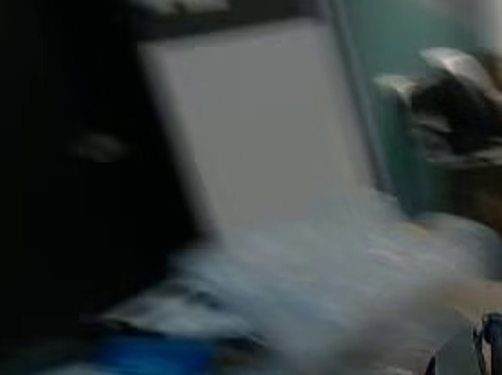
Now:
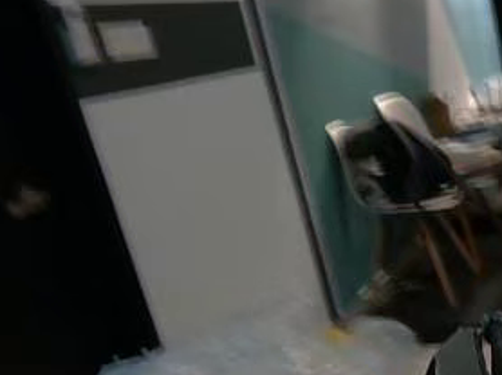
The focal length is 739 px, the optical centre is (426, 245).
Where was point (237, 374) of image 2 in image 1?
[324, 246]
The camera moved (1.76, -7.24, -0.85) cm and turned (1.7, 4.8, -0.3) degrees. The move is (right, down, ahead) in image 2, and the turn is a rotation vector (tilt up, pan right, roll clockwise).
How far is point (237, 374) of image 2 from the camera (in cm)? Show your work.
Same point in image 1: (324, 246)
Lens distortion: small
Without the rotation = (324, 246) rotated by (-1.7, -4.8, 0.3) degrees = (260, 267)
Shift in y = 267 − 374 = -107 px
Pixels from centre = 267 − 245 = 22 px
Depth = (focal length × move down − pixels from centre × move ahead) ÷ shift = (739 × (-7.24) − 22 × (-0.85)) ÷ (-107) = (-5350.36 − (-18.7)) ÷ (-107) = -5331.66 ÷ (-107) = 49.8 cm
